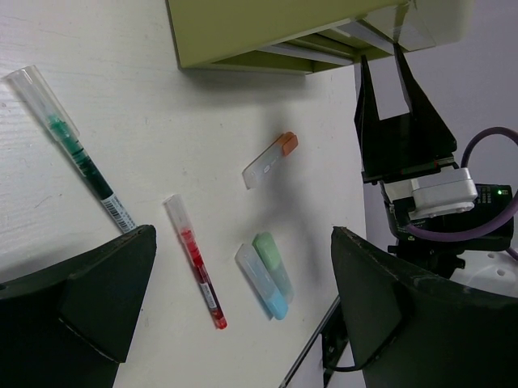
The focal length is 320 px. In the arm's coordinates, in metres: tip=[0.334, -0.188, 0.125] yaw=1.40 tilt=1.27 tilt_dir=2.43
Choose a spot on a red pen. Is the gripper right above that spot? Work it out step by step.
Red pen: at (175, 206)
Where the gripper would land: (102, 229)
Error right in the image ≈ 0.060 m
Error up in the image ≈ 0.017 m
Image right, in the arm's axes = (cos(yaw), sin(yaw)) = (cos(1.40), sin(1.40)) = (0.170, 0.985)
Image up, in the arm's axes = (-sin(yaw), cos(yaw)) = (-0.985, 0.170)
Move = error right × image right + error up × image up = 0.060 × (0.170, 0.985) + 0.017 × (-0.985, 0.170) = (-0.007, 0.062) m
Target = tip + move = (0.334, -0.188) + (-0.007, 0.062) = (0.327, -0.126) m
Distance to move = √((-0.007)² + 0.062²) = 0.062 m
Lined up (within 0.02 m)? 0.062 ≥ 0.02, so no
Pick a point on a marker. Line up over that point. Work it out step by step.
Marker: at (29, 84)
Where the gripper would land: (102, 229)
Error right in the image ≈ -0.051 m
Error up in the image ≈ 0.077 m
Image right, in the arm's axes = (cos(yaw), sin(yaw)) = (cos(1.40), sin(1.40)) = (0.170, 0.985)
Image up, in the arm's axes = (-sin(yaw), cos(yaw)) = (-0.985, 0.170)
Move = error right × image right + error up × image up = -0.051 × (0.170, 0.985) + 0.077 × (-0.985, 0.170) = (-0.085, -0.037) m
Target = tip + move = (0.334, -0.188) + (-0.085, -0.037) = (0.249, -0.225) m
Distance to move = √((-0.085)² + (-0.037)²) = 0.093 m
Lined up to begin with (within 0.02 m)? 0.093 ≥ 0.02, so no
